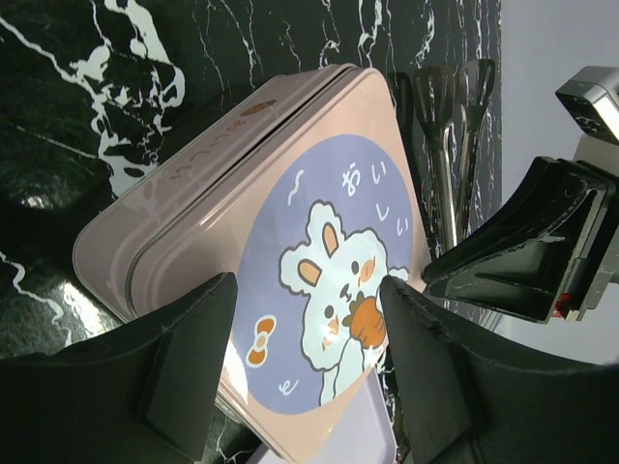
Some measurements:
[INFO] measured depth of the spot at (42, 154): 157 mm
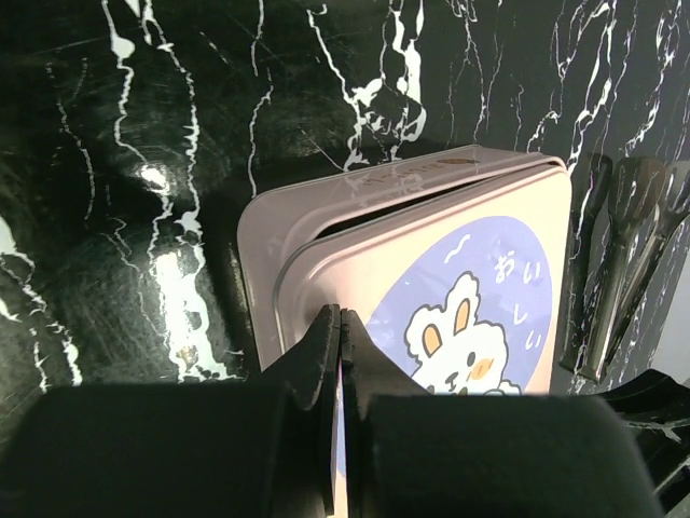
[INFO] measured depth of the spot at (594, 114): 347 mm
